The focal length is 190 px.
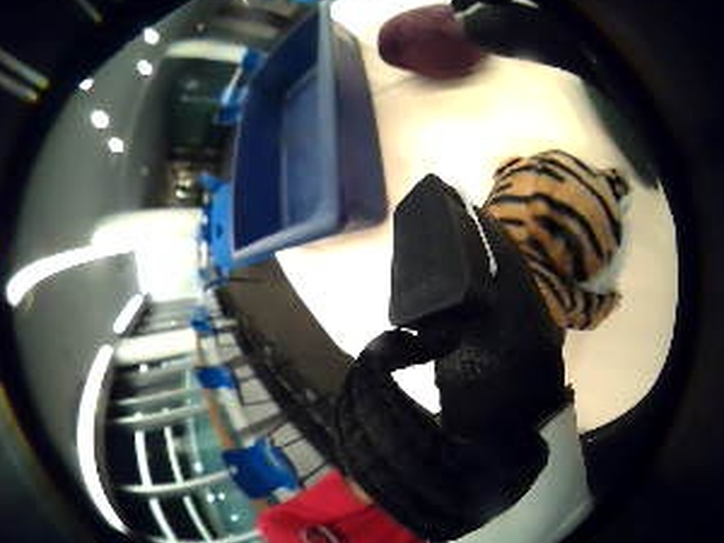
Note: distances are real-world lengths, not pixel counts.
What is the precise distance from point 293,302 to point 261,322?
3.277 ft

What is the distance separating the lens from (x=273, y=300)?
203.4 cm

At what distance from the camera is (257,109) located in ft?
0.852

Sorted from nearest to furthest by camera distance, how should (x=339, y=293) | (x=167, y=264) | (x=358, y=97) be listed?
(x=358, y=97) → (x=339, y=293) → (x=167, y=264)

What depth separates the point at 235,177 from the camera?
9.50 inches

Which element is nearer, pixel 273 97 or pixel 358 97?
pixel 358 97

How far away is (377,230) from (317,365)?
5.782 feet

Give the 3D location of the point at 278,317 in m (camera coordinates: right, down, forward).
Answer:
(-0.944, 0.549, 1.998)

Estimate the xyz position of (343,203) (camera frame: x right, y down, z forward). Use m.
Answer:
(-0.010, -0.040, 0.106)

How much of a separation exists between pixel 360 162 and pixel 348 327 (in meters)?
0.196

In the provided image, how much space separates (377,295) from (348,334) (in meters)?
0.076

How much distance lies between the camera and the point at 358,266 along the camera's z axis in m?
0.225

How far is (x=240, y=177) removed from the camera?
0.246 metres

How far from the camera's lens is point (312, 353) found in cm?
166.5

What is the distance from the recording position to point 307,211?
264mm

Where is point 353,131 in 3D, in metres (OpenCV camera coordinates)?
(-0.002, -0.122, 0.138)

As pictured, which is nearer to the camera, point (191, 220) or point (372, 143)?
point (372, 143)

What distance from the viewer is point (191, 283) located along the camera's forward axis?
372.8 centimetres

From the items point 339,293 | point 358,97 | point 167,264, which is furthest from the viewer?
point 167,264

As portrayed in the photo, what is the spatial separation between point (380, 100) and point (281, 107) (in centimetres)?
28.5

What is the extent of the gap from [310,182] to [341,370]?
1.519 m

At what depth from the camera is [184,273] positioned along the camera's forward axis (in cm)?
354.0
